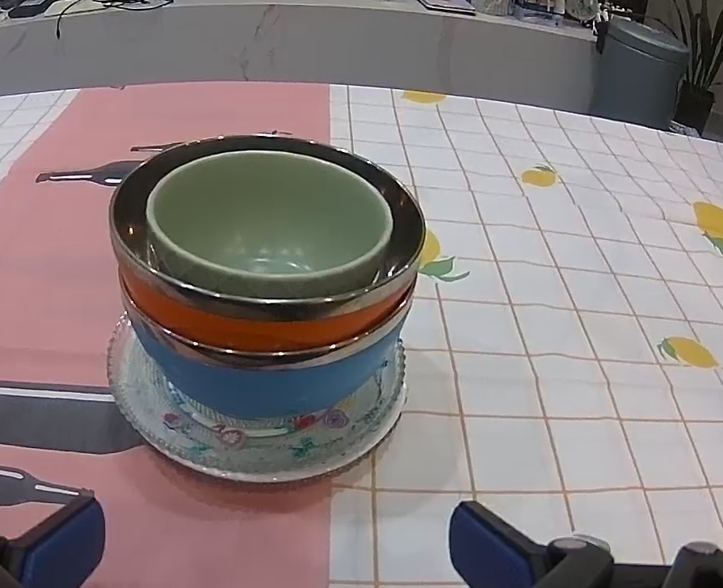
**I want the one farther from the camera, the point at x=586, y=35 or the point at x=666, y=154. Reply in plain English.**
Farther: the point at x=586, y=35

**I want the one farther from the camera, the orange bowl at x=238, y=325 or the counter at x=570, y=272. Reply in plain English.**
Farther: the counter

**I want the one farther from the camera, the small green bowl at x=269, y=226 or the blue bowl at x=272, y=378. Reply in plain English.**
Farther: the small green bowl

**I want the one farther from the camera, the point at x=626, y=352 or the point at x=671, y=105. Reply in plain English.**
Farther: the point at x=671, y=105

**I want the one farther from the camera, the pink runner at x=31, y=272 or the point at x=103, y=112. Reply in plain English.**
Farther: the point at x=103, y=112

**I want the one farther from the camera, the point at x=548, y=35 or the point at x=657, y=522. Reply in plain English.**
Farther: the point at x=548, y=35

